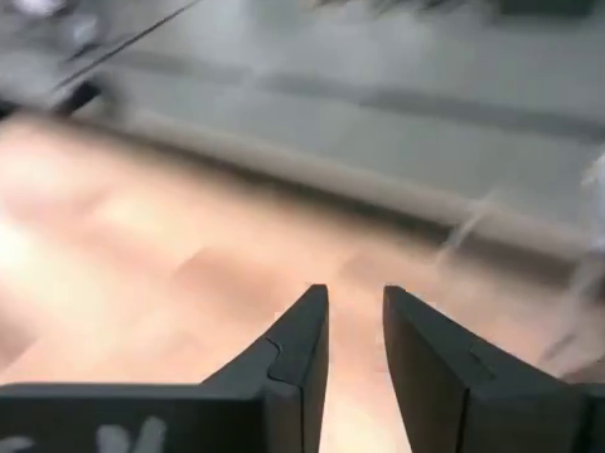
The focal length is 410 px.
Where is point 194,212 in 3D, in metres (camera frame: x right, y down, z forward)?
(-0.095, -0.013, 0.366)

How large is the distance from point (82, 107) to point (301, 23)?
2508 mm

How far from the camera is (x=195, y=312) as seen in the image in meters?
0.293

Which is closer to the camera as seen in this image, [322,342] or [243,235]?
[322,342]

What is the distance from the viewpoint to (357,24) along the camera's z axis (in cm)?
253.0

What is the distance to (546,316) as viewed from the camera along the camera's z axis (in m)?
0.237

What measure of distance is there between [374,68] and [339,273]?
207.5 cm

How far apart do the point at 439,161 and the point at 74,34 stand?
8.713ft

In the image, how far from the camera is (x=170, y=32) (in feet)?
9.848

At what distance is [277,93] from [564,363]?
6.884ft

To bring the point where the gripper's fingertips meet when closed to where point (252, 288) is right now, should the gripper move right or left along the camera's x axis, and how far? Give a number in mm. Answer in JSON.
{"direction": "left", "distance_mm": 50}

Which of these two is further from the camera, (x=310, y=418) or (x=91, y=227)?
(x=91, y=227)

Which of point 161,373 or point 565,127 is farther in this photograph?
point 565,127

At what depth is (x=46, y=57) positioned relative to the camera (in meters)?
3.000

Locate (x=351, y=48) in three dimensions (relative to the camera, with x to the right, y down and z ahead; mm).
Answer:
(281, -1027, 2344)

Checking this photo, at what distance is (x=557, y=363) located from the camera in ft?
0.717

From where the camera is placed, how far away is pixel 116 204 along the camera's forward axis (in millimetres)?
394

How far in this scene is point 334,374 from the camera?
24.3 cm

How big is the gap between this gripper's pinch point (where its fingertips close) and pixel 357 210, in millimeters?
207

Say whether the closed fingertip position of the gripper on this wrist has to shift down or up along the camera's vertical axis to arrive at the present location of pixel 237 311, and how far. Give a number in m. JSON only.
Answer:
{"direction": "down", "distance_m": 0.040}

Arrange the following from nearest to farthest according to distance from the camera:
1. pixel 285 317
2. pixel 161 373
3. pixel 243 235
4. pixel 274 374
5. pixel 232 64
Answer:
1. pixel 274 374
2. pixel 285 317
3. pixel 161 373
4. pixel 243 235
5. pixel 232 64

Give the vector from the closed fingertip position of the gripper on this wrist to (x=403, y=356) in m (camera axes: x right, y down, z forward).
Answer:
(0.007, 0.009, -0.023)

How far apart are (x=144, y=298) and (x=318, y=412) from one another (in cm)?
26.2

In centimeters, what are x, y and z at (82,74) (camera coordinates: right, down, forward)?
(-144.9, -100.3, 273.2)

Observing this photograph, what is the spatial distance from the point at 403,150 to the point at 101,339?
5.000 ft

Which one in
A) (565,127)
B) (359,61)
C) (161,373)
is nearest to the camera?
(161,373)

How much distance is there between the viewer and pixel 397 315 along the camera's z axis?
89mm
